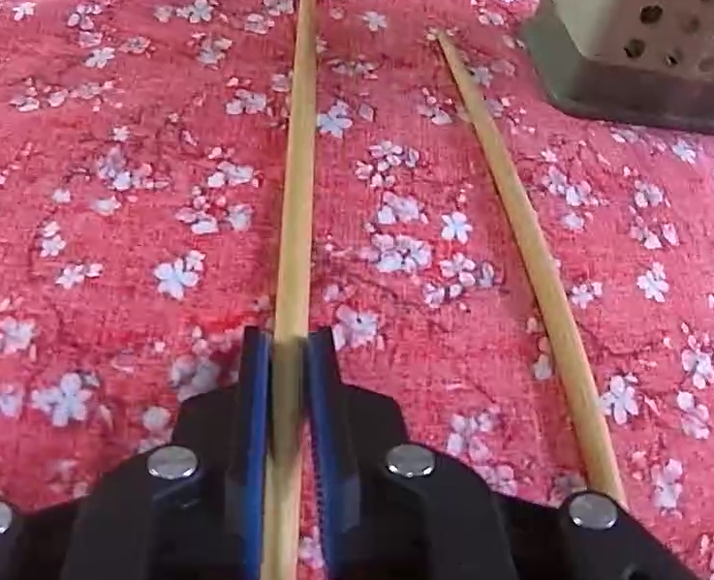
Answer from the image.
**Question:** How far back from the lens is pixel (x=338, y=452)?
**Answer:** 0.09 m.

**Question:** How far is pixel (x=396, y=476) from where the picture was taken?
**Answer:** 0.08 m.

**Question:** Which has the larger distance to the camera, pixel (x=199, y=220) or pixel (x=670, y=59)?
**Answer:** Pixel (x=670, y=59).

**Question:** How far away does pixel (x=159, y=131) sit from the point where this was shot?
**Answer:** 0.16 m.

